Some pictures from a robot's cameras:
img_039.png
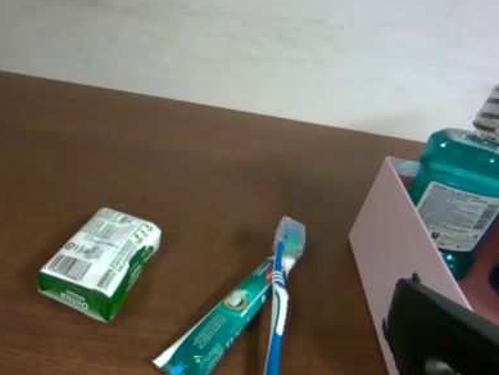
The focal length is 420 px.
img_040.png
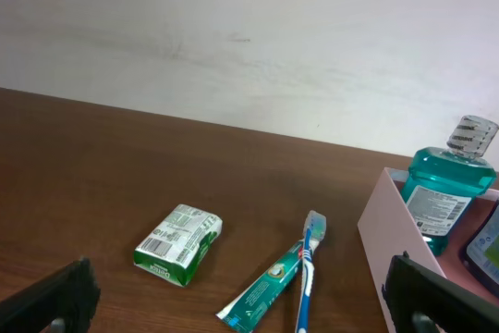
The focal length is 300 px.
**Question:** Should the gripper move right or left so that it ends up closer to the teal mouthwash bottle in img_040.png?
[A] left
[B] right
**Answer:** [B] right

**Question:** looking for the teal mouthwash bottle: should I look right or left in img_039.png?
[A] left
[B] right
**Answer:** [B] right

